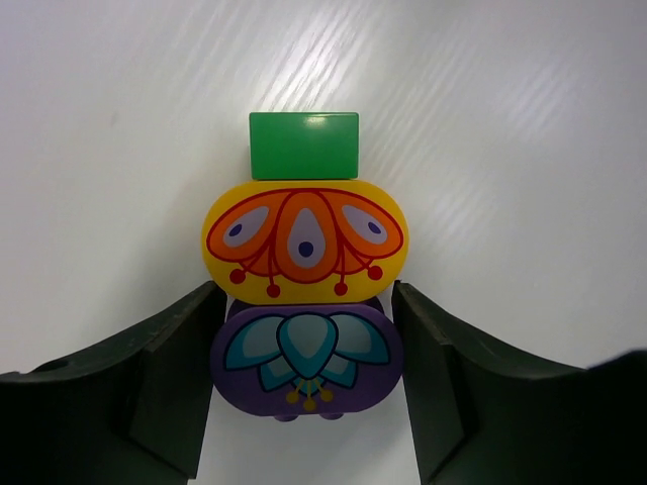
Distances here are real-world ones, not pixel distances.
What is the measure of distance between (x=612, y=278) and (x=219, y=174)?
0.564 ft

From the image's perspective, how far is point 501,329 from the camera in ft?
0.566

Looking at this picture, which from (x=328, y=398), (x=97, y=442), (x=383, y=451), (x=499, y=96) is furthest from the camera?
(x=383, y=451)

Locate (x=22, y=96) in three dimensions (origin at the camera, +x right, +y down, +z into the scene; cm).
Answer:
(-10.6, -5.1, 13.7)

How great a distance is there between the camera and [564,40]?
14.9cm

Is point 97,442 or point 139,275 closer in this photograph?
point 97,442

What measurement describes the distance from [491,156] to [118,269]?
0.153m

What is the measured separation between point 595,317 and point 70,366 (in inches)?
7.76

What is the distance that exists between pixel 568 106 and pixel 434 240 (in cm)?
7.4

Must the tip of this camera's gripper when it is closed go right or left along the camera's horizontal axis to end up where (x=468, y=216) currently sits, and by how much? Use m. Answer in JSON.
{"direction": "right", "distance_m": 0.064}

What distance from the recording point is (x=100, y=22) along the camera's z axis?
134 mm

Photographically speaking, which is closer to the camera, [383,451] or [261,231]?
[261,231]

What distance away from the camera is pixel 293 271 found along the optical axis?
0.109m

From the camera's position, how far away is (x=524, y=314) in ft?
0.564

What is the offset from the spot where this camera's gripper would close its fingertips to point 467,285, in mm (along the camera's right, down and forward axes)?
(66, -1, 18)

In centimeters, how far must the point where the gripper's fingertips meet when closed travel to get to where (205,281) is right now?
4.2

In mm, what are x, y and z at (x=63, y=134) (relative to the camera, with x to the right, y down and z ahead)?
(-95, -39, 141)

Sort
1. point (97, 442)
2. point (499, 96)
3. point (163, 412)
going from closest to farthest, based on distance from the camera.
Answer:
point (97, 442) < point (163, 412) < point (499, 96)

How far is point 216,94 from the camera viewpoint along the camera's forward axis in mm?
142

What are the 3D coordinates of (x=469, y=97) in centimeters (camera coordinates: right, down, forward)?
(5.4, -5.6, 15.0)

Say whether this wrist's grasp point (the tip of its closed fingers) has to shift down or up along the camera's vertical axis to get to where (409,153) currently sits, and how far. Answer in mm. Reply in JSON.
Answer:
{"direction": "up", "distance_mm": 53}

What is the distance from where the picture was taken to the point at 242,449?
0.570 ft

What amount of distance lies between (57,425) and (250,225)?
62mm

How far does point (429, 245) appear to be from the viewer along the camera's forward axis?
161mm

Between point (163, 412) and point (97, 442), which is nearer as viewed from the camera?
point (97, 442)

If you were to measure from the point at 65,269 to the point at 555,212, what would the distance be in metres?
0.197

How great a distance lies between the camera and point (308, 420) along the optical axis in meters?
0.174
